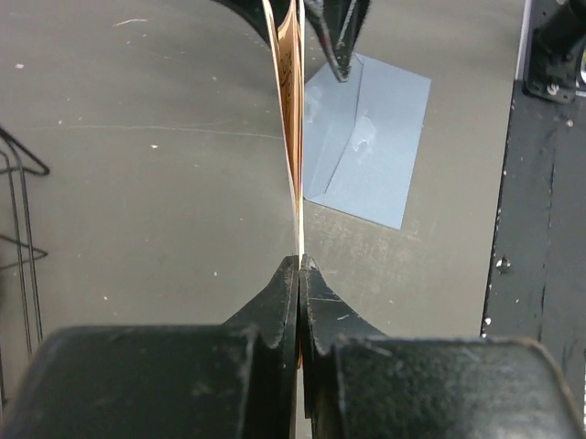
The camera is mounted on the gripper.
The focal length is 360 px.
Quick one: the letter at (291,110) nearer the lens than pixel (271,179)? Yep.
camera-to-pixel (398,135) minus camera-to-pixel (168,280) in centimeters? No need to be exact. The gap is 8 centimeters.
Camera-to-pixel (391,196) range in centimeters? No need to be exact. Maybe 41 centimeters.
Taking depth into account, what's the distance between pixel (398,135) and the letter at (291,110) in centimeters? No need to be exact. Close to 36 centimeters.
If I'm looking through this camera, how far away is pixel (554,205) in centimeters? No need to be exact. 43 centimeters, roughly.
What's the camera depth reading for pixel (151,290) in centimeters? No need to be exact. About 35 centimeters from the camera.
